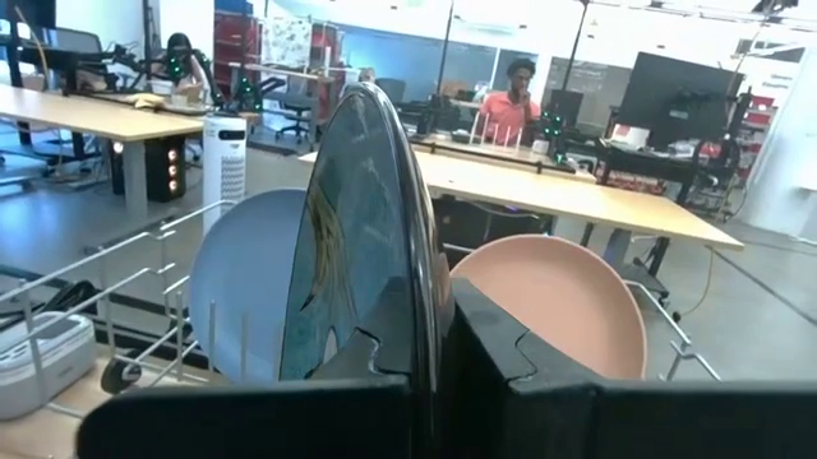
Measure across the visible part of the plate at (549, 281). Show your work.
Actual span: about 16.8 cm
Opposite edges: (492, 242), (646, 350)
Span in the image = sqrt((646 - 492)^2 + (350 - 242)^2) = 188 px
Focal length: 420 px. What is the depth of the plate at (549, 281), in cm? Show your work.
Depth = focal length * actual span / span in the image = 420 * 16.8 / 188 = 37.5 cm
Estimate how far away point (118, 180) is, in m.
3.231
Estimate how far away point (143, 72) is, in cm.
339.1
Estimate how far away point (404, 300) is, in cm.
8.5
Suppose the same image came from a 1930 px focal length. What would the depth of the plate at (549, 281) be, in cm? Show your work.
Depth = focal length * actual span / span in the image = 1930 * 16.8 / 188 = 172.5 cm
